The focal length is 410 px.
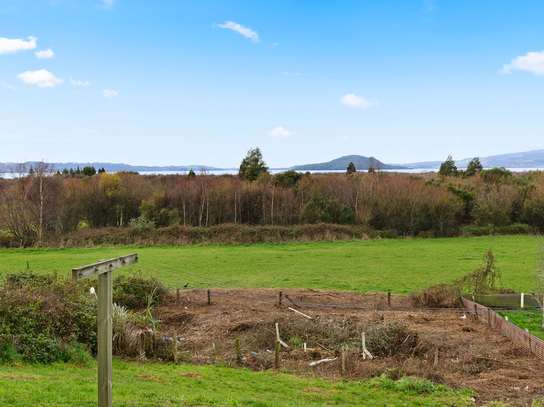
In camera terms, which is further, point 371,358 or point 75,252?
point 75,252

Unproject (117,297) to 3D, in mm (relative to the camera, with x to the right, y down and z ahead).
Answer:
(-7171, 4391, 19944)

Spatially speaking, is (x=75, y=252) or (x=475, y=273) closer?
(x=475, y=273)

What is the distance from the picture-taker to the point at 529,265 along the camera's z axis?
3000cm

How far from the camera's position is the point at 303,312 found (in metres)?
19.2

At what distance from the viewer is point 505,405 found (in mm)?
10029

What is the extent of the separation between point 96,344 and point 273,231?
30.7 m

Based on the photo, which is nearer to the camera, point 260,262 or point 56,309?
point 56,309

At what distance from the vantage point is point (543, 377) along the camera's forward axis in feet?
38.8

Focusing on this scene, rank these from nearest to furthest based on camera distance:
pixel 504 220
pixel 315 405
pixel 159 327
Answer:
pixel 315 405 < pixel 159 327 < pixel 504 220

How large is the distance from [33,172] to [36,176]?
1.06 m

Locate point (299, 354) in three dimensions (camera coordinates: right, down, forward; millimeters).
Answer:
(969, 5213, 14364)

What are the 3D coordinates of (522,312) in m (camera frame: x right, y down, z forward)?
(12.04, 5.28, 19.31)

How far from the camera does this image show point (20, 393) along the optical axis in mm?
8475

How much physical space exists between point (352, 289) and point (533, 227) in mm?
32896

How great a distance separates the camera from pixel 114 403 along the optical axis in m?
8.70

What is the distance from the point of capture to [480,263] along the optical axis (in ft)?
103

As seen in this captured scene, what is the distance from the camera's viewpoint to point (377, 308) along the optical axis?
19712 millimetres

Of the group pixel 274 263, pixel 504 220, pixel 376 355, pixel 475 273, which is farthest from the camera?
pixel 504 220

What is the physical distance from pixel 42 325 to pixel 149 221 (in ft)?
110

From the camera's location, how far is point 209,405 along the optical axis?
9016 mm

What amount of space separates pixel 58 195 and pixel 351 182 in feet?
109

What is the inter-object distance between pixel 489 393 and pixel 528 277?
1911cm
